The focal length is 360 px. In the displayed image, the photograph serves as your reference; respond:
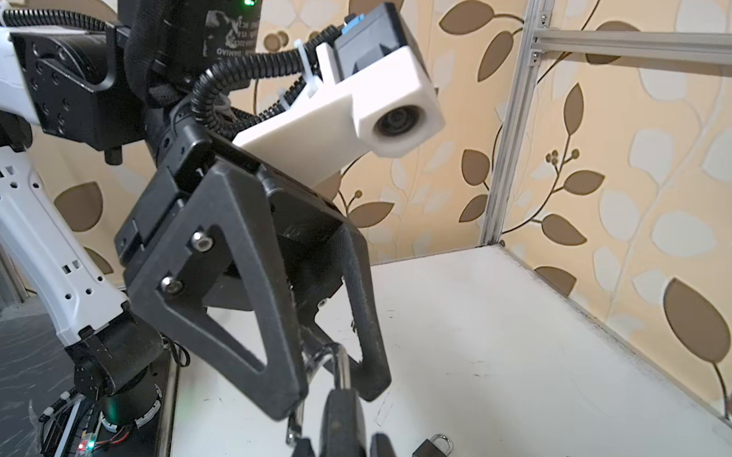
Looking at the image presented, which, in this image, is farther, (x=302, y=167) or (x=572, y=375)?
(x=572, y=375)

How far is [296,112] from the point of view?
0.160 metres

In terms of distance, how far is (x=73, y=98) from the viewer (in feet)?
0.658

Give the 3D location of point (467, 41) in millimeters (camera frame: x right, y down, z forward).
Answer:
(196, -343, 750)

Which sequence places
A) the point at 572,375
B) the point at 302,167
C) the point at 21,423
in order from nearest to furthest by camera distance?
the point at 302,167 → the point at 21,423 → the point at 572,375

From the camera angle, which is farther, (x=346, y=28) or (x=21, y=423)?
(x=21, y=423)

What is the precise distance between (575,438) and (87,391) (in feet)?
1.940

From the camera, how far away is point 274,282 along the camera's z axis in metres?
0.120

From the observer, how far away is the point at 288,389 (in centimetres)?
11.1

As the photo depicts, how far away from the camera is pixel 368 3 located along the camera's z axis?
0.657 m

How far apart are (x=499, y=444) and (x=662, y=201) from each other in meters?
0.433

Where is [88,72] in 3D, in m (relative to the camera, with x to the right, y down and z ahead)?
(-0.158, -0.082, 0.201)

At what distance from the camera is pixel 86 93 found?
0.642 feet

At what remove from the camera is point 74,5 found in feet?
1.689

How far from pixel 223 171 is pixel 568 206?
2.531 ft

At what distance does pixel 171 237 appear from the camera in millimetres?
132

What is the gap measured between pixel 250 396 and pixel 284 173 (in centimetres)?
9.9
